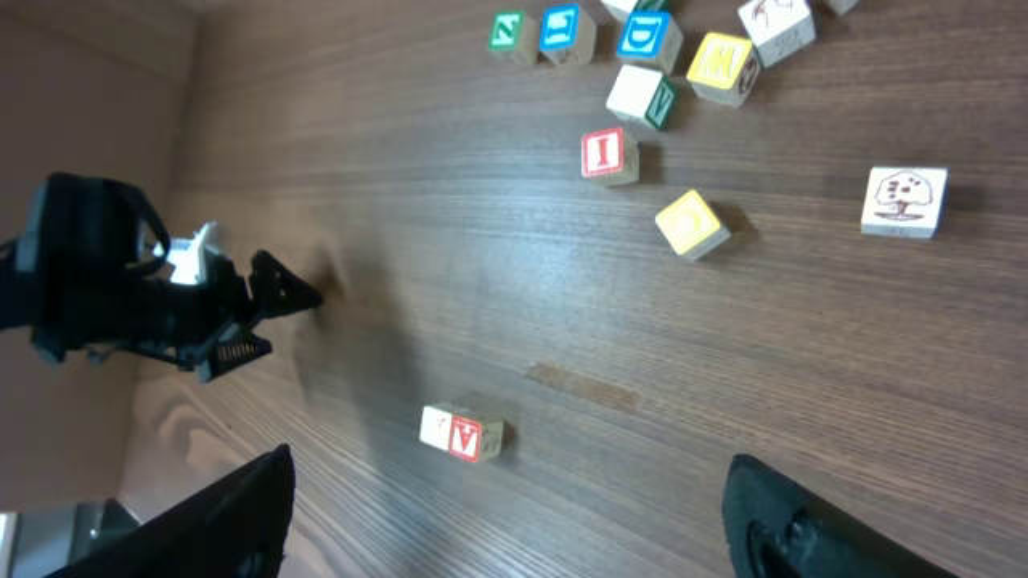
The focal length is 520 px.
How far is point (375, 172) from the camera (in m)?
0.53
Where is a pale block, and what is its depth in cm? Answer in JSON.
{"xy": [905, 198], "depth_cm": 25.4}
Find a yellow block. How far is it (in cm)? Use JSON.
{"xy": [723, 55], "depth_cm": 31.2}
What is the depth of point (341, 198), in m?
0.56
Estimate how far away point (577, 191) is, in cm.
39.5
